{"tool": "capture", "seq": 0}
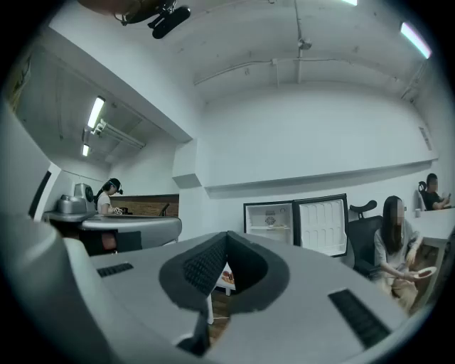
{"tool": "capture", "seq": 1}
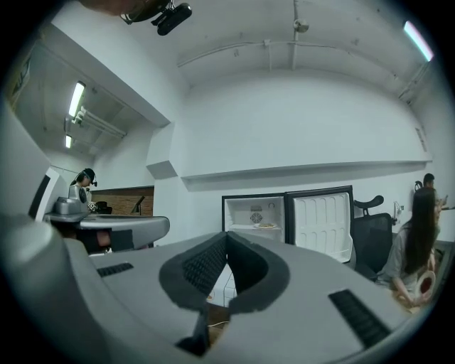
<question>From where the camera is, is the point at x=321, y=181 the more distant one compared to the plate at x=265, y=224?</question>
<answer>yep</answer>
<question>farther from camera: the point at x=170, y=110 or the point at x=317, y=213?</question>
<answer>point at x=170, y=110</answer>
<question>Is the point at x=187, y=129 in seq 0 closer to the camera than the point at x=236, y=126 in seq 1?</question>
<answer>nope</answer>
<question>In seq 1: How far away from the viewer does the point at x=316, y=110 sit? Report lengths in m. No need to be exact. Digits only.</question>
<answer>0.8</answer>
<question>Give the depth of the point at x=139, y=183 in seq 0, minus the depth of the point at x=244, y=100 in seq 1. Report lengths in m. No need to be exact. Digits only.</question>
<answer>0.9</answer>
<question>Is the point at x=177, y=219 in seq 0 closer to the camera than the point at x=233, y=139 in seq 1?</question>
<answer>yep</answer>
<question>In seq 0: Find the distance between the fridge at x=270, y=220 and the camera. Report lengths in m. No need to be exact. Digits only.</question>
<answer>0.9</answer>
